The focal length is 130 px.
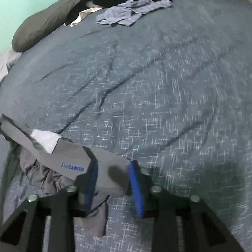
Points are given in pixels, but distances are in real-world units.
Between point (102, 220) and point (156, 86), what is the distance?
8.29 inches

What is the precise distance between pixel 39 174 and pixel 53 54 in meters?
0.455

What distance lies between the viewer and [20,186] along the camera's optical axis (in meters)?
0.211

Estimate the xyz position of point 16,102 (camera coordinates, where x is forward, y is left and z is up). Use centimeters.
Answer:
(36.6, 41.4, 9.6)

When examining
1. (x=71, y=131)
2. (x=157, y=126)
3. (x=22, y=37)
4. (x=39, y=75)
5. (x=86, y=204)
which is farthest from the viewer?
(x=22, y=37)

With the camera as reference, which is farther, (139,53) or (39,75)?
(39,75)

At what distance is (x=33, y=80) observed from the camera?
0.373 meters

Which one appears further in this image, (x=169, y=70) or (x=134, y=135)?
(x=169, y=70)

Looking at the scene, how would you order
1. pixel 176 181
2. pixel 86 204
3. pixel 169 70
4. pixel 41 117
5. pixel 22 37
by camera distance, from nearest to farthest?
pixel 86 204 < pixel 176 181 < pixel 169 70 < pixel 41 117 < pixel 22 37

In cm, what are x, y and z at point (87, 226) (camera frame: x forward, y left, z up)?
(13.8, 5.0, -14.2)

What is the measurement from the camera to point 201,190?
123mm

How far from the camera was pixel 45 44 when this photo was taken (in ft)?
1.876

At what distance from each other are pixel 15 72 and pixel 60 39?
0.476 metres

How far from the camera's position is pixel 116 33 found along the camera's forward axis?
317 mm

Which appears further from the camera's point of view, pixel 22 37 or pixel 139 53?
pixel 22 37

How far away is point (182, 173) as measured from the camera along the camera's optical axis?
0.142m

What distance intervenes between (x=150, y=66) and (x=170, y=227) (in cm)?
22.9

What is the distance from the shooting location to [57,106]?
257 millimetres

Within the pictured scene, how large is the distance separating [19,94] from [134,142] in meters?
0.508

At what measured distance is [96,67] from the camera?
263mm

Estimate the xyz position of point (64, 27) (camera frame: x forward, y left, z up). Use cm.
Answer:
(56.8, 35.0, 60.9)

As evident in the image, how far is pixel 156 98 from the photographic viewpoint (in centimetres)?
18.9

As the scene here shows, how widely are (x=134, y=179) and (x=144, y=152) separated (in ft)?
0.252
